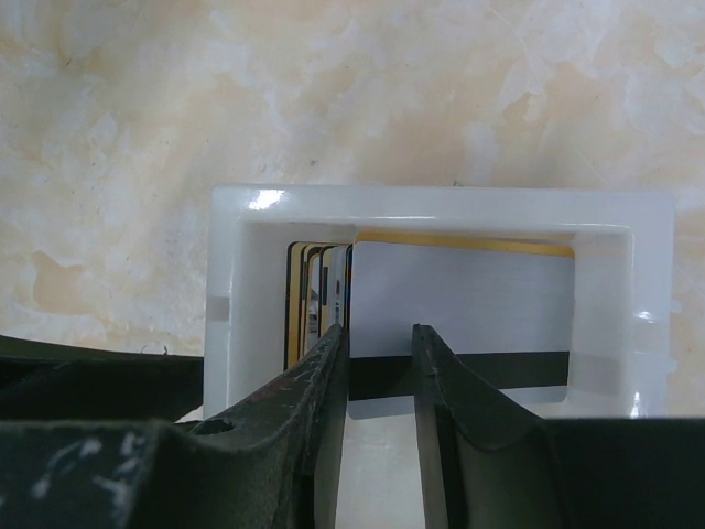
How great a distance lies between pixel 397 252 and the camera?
0.150 m

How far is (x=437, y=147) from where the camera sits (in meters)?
0.197

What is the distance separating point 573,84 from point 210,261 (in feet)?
0.500

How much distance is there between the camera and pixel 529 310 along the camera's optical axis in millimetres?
164

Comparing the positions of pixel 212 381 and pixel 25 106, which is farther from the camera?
pixel 25 106

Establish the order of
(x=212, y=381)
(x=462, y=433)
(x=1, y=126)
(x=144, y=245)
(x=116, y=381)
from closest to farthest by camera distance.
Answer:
1. (x=462, y=433)
2. (x=212, y=381)
3. (x=116, y=381)
4. (x=144, y=245)
5. (x=1, y=126)

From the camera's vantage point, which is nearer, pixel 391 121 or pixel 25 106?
pixel 391 121

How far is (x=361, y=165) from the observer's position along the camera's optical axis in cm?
20.6

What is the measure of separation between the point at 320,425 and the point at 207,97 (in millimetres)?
182

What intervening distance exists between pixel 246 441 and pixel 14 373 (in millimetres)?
109

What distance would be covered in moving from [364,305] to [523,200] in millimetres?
57

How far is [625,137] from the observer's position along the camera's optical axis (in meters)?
0.177

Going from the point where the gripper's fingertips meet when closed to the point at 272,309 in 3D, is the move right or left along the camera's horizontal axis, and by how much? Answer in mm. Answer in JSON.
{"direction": "left", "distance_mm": 33}

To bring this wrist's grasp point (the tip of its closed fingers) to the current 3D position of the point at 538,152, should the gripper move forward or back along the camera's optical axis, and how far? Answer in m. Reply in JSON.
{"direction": "forward", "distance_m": 0.037}

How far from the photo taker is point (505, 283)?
16.1 centimetres

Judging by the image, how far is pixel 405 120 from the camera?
0.201 m

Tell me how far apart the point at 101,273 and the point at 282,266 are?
0.140m

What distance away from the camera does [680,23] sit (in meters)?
0.171

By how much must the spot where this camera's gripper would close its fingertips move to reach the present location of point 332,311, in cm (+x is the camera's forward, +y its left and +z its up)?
(0.3, 1.6, 0.7)

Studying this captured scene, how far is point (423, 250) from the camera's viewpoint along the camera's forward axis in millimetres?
152

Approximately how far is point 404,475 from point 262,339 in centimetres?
10.2

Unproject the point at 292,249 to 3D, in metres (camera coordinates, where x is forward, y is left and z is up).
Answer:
(0.144, 0.017, 0.004)

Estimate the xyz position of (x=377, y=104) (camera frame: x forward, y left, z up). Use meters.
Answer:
(0.204, -0.011, 0.068)

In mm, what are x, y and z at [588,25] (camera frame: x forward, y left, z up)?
(180, -94, 95)

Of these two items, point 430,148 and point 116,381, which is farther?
point 430,148

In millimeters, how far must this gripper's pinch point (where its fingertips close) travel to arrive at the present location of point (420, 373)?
29

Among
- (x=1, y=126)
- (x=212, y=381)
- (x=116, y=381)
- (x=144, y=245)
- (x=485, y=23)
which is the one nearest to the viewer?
(x=212, y=381)
